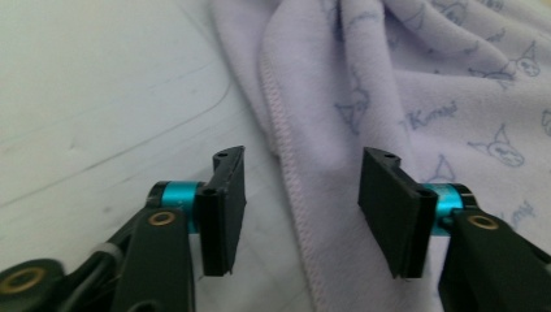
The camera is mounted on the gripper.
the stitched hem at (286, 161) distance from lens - 10.1 cm
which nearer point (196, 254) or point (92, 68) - point (196, 254)
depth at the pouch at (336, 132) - not in frame
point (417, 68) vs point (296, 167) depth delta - 6.8 cm
